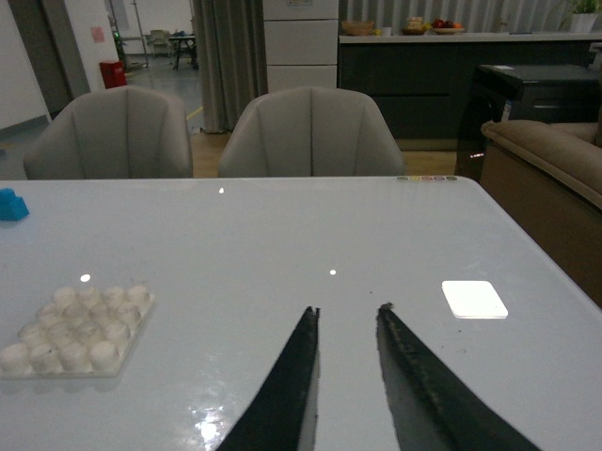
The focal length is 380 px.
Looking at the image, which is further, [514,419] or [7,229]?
[7,229]

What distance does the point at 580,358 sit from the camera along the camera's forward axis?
41.7 centimetres

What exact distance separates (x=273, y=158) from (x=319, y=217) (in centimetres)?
34.2

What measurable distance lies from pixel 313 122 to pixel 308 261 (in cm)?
51.2

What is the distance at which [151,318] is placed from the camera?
481 millimetres

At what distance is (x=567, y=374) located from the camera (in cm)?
40.0

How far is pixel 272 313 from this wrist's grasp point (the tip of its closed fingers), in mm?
400

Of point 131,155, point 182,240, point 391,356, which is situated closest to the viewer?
point 391,356

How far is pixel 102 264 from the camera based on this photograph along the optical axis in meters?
0.593

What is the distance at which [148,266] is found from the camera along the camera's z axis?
586mm

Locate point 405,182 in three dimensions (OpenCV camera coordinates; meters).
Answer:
(0.239, -0.108, 0.856)

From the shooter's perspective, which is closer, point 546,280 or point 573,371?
point 573,371

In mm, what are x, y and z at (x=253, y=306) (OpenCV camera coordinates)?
(-64, 102, 500)

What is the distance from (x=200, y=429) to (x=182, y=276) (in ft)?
0.835

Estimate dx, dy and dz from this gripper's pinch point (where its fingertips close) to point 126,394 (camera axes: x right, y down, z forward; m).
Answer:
(-0.188, 0.147, 0.283)

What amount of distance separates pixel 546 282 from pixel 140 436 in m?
0.551

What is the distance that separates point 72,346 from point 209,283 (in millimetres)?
191

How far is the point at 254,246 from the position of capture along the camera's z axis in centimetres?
63.4

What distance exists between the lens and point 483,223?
0.693 metres

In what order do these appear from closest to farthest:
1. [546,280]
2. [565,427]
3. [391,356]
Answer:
[391,356]
[565,427]
[546,280]

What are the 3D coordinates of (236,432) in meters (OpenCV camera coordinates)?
(-0.011, 0.033, 0.061)

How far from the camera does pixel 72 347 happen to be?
394mm

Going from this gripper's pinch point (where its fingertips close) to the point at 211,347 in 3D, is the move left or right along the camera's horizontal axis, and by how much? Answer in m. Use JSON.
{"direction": "left", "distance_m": 0.113}

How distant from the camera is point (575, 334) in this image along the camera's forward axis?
1.474 feet

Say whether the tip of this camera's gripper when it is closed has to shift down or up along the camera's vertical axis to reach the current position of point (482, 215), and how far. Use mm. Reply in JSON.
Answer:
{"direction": "up", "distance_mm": 50}

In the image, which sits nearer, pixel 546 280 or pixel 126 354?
pixel 126 354

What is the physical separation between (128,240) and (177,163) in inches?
13.55
